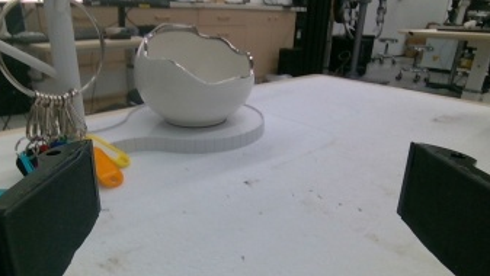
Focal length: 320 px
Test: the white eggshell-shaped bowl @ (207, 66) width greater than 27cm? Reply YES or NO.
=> NO
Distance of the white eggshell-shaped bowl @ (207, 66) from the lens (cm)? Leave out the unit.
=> 41
